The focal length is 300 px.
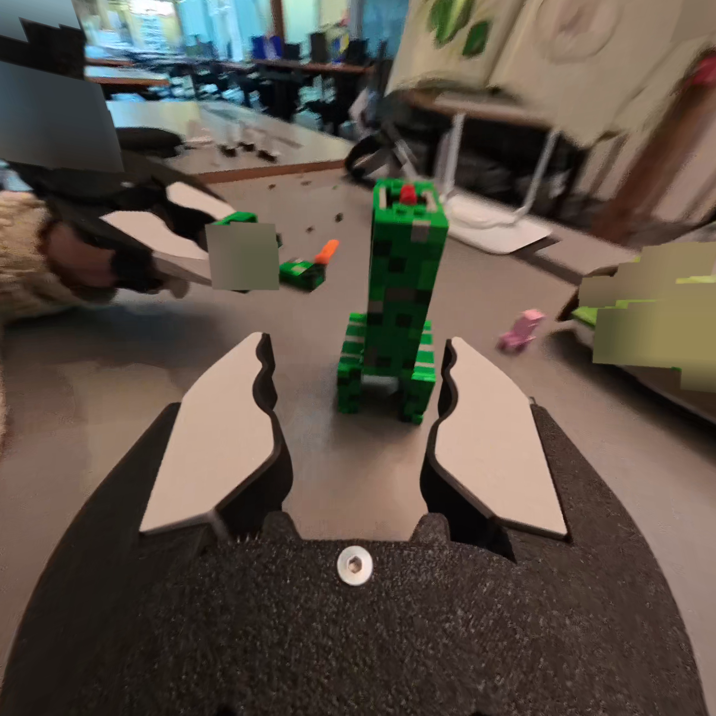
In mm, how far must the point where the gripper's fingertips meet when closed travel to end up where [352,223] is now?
416

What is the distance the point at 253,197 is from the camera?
1.838 feet

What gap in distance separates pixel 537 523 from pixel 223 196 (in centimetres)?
66.0

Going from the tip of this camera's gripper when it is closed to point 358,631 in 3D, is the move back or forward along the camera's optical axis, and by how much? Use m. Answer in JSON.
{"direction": "back", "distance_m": 0.101}

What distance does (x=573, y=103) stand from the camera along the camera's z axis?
0.344 metres

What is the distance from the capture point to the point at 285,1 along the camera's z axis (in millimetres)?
4321

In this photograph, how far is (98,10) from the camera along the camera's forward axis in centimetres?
404.5

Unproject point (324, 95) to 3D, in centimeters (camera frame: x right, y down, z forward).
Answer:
(-38.5, -305.7, 350.1)

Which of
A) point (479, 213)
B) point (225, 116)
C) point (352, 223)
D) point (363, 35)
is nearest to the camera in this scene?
point (352, 223)

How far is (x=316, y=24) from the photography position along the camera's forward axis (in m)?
4.879

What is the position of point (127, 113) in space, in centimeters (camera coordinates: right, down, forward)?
(-79.1, -83.8, 103.0)

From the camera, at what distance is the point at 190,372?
0.250 metres

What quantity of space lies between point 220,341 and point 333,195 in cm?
44.9

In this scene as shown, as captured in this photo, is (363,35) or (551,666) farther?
(363,35)

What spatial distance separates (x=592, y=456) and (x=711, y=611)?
86 millimetres

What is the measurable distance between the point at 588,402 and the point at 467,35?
1.495ft

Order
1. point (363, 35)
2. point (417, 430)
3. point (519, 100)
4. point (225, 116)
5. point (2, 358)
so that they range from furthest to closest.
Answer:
point (363, 35)
point (225, 116)
point (519, 100)
point (2, 358)
point (417, 430)

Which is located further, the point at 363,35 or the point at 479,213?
the point at 363,35

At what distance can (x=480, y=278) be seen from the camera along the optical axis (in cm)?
39.1

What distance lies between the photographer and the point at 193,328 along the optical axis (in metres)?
0.291

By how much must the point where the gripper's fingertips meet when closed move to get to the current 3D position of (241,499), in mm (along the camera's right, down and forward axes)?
(-25, 40, -80)

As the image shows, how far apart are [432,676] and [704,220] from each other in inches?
160.28

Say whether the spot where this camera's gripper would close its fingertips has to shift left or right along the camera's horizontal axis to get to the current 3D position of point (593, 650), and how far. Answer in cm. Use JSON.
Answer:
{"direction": "right", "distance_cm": 3.2}

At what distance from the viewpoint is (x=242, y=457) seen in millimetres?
72

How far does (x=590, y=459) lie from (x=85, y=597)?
0.874 feet

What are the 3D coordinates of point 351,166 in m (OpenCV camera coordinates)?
(-0.013, -0.414, 0.649)

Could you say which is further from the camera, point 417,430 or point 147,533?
point 417,430
